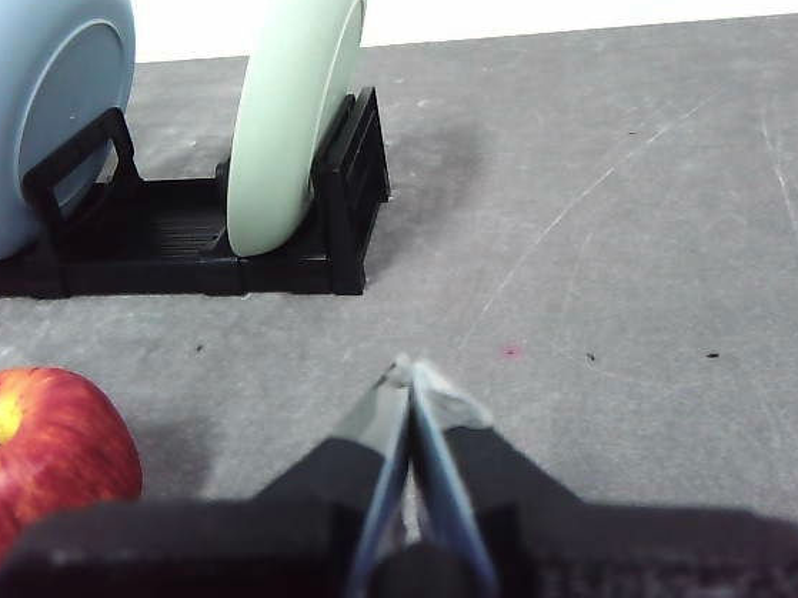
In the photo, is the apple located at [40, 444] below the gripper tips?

Yes.

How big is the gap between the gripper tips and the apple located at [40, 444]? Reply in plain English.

That's about 14.2 cm.

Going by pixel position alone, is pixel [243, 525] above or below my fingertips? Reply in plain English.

Pixel [243, 525] appears below the fingertips in the 2D image.

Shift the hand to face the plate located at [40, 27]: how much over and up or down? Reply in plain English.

Shift 18.0 cm left and 6.1 cm up.

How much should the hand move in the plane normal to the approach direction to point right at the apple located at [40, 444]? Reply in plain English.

The gripper should go 11.8 cm left and 5.8 cm down.

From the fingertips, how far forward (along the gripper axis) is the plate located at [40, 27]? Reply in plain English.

21.7 cm in the pointing direction.

